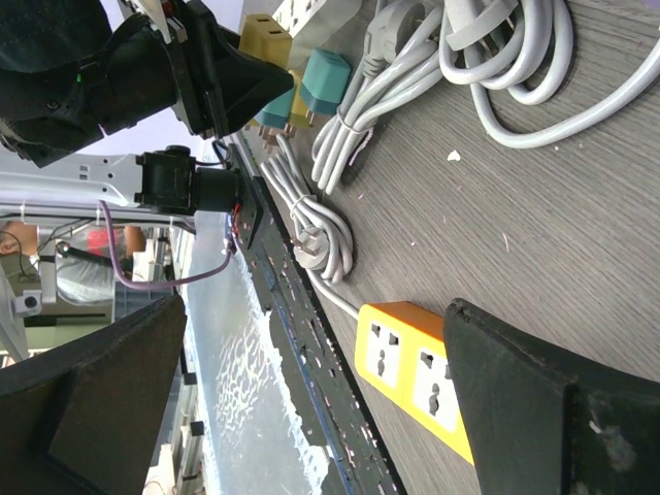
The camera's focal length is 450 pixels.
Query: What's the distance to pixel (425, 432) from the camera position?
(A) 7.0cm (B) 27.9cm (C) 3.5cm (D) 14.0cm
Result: B
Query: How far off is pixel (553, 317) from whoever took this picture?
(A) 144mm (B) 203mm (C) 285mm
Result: B
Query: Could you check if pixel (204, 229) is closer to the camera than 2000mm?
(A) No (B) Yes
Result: B
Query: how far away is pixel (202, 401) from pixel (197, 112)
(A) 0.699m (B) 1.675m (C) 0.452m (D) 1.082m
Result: A
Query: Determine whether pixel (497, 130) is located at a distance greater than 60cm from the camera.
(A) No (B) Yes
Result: A
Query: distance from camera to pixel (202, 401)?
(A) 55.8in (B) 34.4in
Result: B
